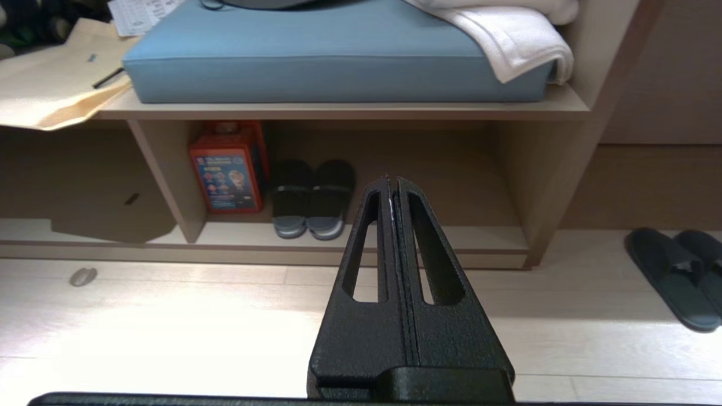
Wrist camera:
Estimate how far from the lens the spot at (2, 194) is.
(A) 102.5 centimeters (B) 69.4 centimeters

A

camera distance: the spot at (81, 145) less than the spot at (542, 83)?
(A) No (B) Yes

A

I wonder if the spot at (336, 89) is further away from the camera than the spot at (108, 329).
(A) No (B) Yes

A

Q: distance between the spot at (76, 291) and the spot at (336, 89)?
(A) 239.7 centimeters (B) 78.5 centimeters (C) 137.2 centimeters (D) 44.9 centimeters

B

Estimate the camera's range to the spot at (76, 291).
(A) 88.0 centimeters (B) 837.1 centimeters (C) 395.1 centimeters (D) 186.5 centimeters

A

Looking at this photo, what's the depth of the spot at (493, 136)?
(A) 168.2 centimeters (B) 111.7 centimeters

B

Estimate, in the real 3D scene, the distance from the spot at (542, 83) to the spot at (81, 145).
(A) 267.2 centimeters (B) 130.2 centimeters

B

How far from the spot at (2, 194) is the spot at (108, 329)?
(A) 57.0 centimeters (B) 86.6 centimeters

A

